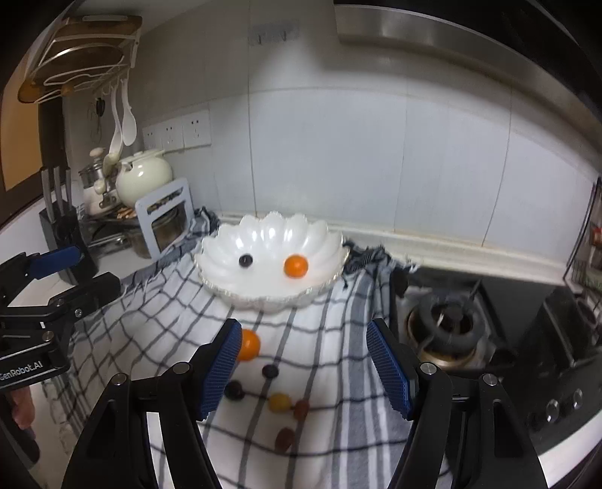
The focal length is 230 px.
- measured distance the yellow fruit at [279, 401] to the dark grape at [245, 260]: 11.3 in.
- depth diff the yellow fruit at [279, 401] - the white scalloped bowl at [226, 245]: -9.5 in.
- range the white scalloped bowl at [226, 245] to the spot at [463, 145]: 21.6 in.
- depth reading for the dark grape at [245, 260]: 17.7 in.
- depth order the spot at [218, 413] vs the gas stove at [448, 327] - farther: The gas stove at [448, 327].
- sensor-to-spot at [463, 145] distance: 14.0 in.
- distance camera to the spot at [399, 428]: 7.6 in.
